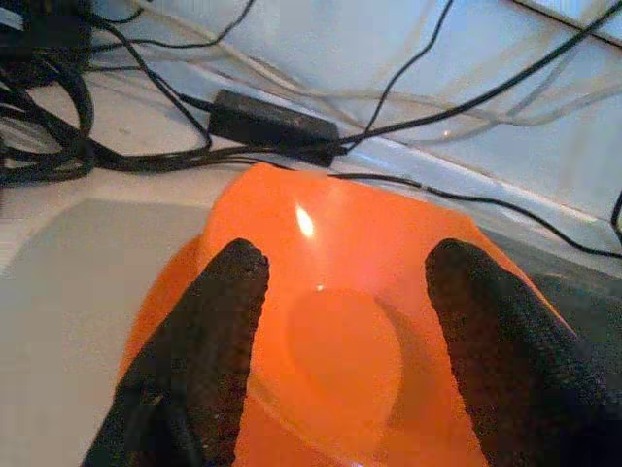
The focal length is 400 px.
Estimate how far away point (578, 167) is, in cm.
44.8
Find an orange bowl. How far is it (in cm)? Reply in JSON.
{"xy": [353, 386], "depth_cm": 21.0}
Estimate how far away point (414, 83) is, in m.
0.41
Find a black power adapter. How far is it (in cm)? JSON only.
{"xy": [243, 119], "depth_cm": 38.8}
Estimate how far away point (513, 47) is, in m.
0.38
